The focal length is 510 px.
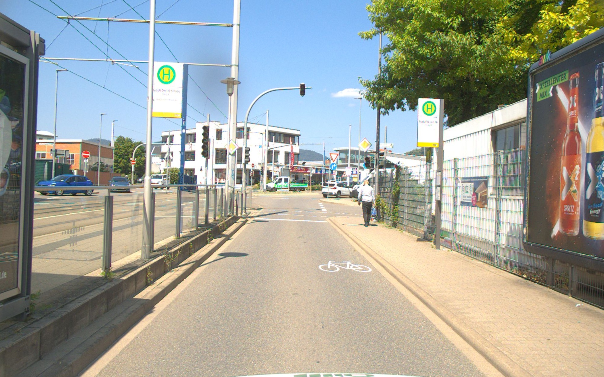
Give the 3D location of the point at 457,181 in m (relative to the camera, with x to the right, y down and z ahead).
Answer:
(3.52, -0.08, 11.89)

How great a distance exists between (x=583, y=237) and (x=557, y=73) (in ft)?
7.64

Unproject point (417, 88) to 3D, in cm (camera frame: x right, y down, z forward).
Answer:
(362, -305, 1664)

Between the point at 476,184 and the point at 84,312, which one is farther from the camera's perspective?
the point at 476,184

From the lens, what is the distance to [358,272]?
9026mm

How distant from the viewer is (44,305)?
15.0ft

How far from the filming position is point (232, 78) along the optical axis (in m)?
17.1

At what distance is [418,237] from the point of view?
46.9 ft

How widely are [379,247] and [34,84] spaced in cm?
911

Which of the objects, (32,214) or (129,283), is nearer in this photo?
(32,214)

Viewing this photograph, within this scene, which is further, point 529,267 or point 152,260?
point 529,267

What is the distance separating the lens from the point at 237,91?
20164 millimetres

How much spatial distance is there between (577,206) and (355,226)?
11.9 metres

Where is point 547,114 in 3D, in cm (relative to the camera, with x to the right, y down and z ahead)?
(362, -103, 766)

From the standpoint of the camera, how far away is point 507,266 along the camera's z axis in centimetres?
910

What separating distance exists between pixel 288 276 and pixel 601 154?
4.86 meters

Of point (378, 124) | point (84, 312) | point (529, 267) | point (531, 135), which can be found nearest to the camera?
point (84, 312)

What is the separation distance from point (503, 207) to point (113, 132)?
78026 mm

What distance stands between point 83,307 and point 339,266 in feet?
17.9

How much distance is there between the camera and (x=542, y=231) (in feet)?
25.3

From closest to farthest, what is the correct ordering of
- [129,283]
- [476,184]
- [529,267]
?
[129,283], [529,267], [476,184]

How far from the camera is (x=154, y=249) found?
8.29 meters

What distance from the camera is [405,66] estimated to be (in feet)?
51.6
